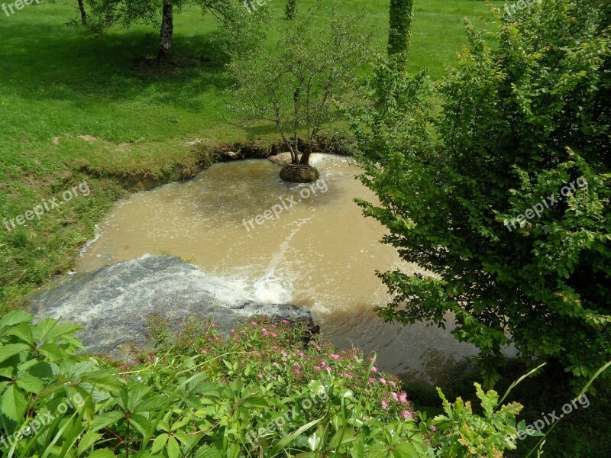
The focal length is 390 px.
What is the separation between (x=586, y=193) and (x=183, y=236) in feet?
37.6

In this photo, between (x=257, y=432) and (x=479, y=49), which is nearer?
(x=257, y=432)

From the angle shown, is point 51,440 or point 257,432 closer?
point 51,440

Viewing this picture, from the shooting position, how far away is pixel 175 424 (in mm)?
2037

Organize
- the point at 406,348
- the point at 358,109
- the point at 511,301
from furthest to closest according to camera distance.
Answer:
1. the point at 406,348
2. the point at 358,109
3. the point at 511,301

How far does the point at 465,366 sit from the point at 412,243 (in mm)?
4060

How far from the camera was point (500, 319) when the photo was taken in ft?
22.5

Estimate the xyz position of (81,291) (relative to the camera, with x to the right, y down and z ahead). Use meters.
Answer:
(-5.24, 1.47, 9.16)

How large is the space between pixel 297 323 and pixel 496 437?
480 cm

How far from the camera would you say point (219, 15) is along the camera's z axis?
29.1 meters

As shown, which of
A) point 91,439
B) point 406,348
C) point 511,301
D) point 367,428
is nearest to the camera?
point 91,439

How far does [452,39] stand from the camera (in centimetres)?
2705

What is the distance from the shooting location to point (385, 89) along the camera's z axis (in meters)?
8.05

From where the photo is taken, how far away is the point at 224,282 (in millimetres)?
10805

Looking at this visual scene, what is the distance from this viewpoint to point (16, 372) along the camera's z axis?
2037mm

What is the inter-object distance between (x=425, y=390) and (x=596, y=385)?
3.11 m

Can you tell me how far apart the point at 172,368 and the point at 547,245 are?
15.9 feet

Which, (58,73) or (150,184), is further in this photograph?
(58,73)

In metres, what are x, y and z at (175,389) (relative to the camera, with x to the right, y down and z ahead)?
(-0.75, 0.93, 2.26)

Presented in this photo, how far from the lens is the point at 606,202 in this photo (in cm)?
548

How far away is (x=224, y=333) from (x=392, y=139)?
493 cm

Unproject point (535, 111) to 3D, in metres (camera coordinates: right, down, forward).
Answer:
(3.41, -1.75, 5.82)

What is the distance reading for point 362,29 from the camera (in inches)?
613
